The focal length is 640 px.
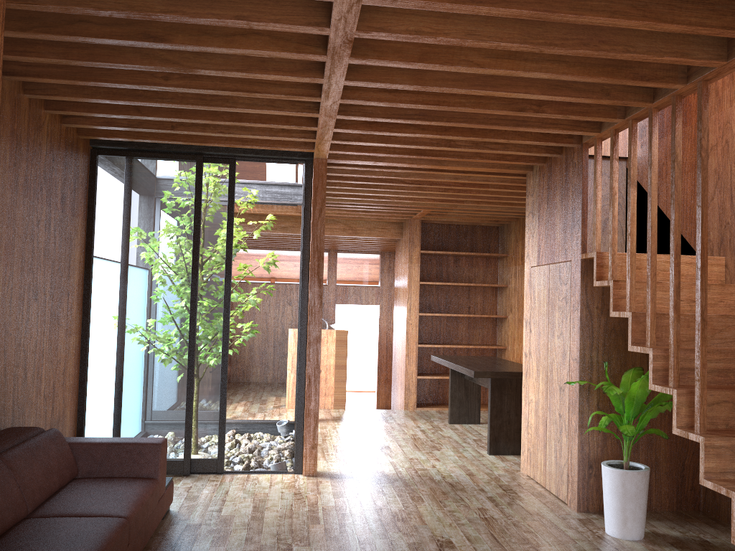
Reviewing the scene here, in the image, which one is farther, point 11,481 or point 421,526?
point 421,526

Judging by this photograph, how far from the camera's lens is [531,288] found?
4792 millimetres

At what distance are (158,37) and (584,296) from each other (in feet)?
9.18

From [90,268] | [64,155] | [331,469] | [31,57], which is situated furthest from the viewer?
[331,469]

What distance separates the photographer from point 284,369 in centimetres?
991

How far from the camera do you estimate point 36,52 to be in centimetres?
285

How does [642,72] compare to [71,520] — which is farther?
[642,72]

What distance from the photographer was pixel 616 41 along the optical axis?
2.61 m

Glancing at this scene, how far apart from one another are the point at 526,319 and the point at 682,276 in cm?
129

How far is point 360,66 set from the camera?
119 inches

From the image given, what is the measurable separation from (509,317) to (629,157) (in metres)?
4.38

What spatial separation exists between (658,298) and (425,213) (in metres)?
3.84

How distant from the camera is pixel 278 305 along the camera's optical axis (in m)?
9.93

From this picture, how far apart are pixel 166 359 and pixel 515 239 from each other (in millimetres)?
4566

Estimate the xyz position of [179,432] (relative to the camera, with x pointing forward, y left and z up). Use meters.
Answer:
(4.48, 1.40, -1.08)

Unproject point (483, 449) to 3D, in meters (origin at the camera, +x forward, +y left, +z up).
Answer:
(5.58, -0.93, -1.50)

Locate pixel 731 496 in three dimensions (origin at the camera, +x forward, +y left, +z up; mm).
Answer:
(2553, -1417, -871)

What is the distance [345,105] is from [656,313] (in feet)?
6.68

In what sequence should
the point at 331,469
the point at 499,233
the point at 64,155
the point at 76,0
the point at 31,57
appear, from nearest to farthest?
the point at 76,0 < the point at 31,57 < the point at 64,155 < the point at 331,469 < the point at 499,233

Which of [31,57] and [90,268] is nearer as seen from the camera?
[31,57]

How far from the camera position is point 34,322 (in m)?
3.60

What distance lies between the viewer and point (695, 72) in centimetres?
288

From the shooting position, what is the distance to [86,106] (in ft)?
12.0
